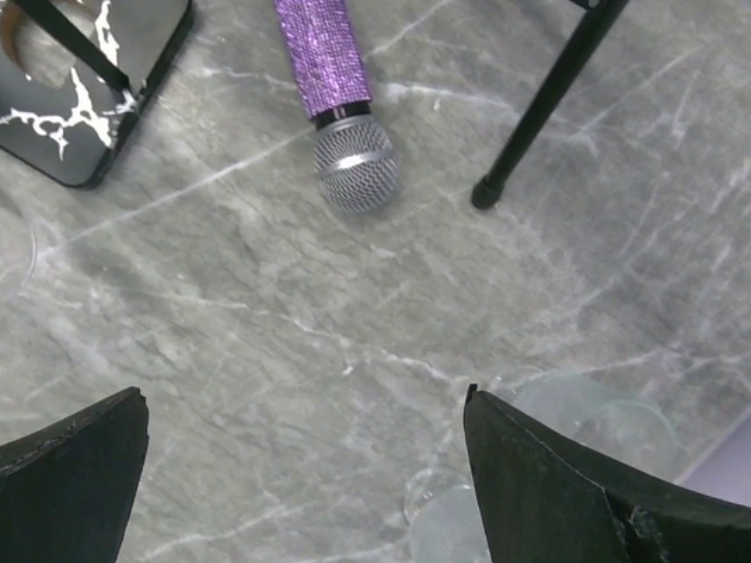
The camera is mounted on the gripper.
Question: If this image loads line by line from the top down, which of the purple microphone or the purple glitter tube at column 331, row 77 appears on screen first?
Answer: The purple glitter tube.

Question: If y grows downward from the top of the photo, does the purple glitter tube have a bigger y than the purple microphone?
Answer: No.

